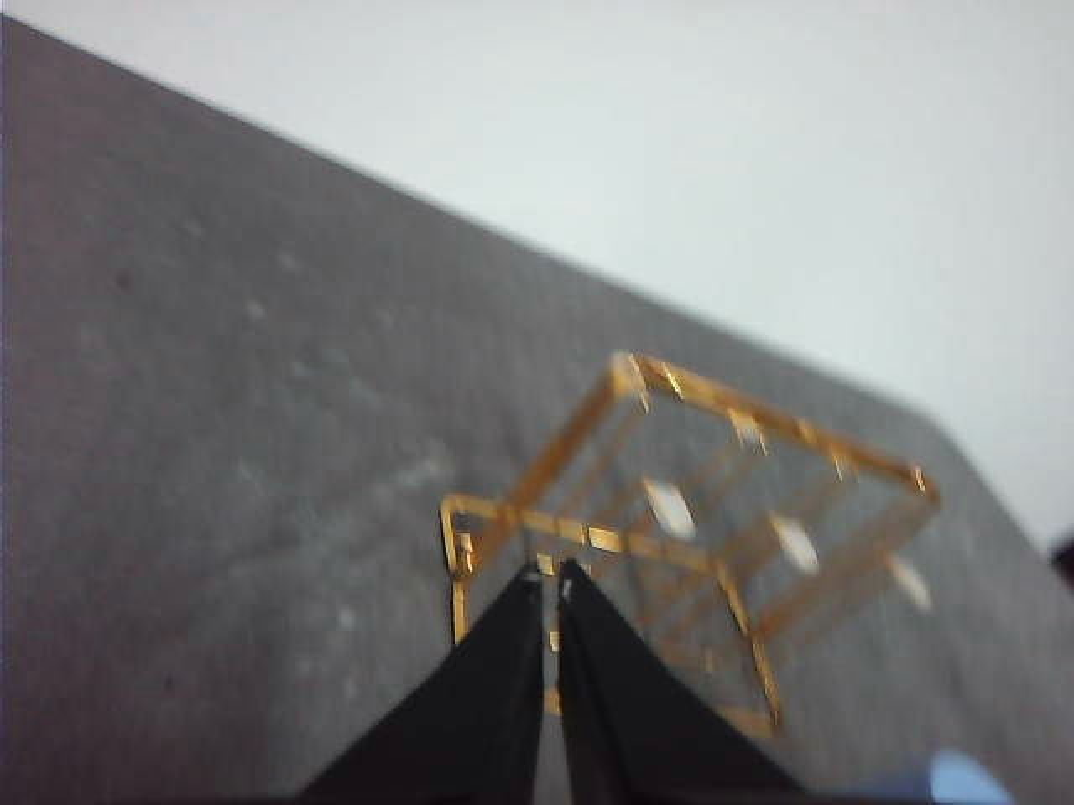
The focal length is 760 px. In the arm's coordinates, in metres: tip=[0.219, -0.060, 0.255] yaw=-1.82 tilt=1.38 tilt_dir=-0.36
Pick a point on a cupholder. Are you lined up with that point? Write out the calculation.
Cupholder: pixel (625, 540)
Spot straight below the gripper: below the picture
Offset right in the picture ≈ 0.185 m
Offset up in the picture ≈ 0.314 m
Picture right, in the arm's axes = (cos(yaw), sin(yaw)) = (cos(-1.82), sin(-1.82)) = (-0.247, -0.969)
Picture up, in the arm's axes = (-sin(yaw), cos(yaw)) = (0.969, -0.247)
Move = offset right × picture right + offset up × picture up = 0.185 × (-0.247, -0.969) + 0.314 × (0.969, -0.247) = (0.259, -0.257) m
Target = tip + move = (0.219, -0.060) + (0.259, -0.257) = (0.478, -0.317) m
Distance to move = √(0.259² + (-0.257)²) = 0.365 m
Lined up (within 0.02 m)? 0.365 ≥ 0.02, so no
